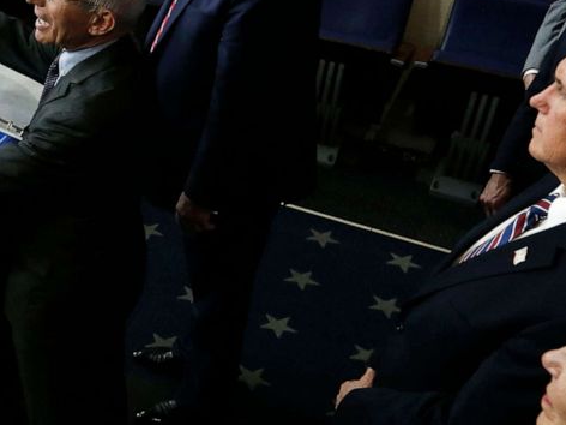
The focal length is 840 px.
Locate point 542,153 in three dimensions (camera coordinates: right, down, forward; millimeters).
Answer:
(507, -117, 1654)

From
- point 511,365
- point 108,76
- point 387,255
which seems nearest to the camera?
point 511,365

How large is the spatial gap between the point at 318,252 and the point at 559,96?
2.28m

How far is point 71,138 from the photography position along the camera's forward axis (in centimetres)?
172

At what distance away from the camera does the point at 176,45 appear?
2.31m

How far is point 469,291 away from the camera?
1.68m

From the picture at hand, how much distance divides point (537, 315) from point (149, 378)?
5.93 ft

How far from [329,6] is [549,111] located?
3.24m

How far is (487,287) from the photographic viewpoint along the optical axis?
1645mm

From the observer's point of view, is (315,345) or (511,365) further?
(315,345)

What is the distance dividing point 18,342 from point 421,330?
0.95 m

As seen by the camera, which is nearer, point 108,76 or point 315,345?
point 108,76

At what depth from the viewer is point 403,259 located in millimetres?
3929

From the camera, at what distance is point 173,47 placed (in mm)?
2322

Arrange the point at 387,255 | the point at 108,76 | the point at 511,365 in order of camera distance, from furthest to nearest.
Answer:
the point at 387,255 → the point at 108,76 → the point at 511,365

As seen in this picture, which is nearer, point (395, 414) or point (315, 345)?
point (395, 414)

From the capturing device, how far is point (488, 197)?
2876mm

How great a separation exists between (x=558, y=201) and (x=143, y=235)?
3.36 ft

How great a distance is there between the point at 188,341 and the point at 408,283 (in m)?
1.26

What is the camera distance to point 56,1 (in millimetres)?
1743

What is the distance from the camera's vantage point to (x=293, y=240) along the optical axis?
12.9 feet

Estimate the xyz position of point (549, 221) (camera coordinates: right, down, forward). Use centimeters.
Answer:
(52, 2, 166)

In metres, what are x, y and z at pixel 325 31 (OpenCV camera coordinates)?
(0.24, -1.00, 4.65)
